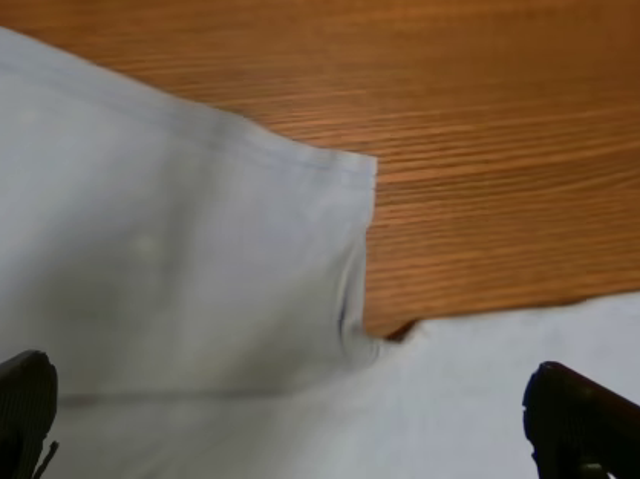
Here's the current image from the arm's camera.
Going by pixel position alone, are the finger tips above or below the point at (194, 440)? Above.
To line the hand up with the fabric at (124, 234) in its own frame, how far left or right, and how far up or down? 7.6 cm left and 3.8 cm down.
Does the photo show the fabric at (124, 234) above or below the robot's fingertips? Above.
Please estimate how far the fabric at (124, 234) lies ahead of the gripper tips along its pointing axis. 12.4 cm.
